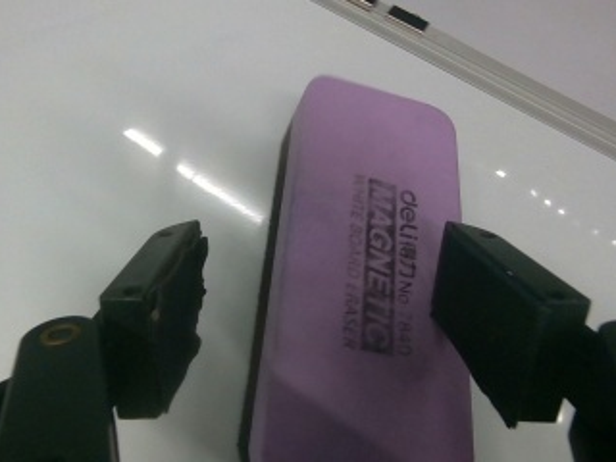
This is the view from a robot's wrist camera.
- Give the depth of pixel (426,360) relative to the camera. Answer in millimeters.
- 91 millimeters
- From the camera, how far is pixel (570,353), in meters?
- 0.067 meters
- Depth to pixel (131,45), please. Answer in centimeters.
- 16.3 centimeters
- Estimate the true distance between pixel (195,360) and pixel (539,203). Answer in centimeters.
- 13.5 centimeters
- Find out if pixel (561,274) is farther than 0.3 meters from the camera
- No
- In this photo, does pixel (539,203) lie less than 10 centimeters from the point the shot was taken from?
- No
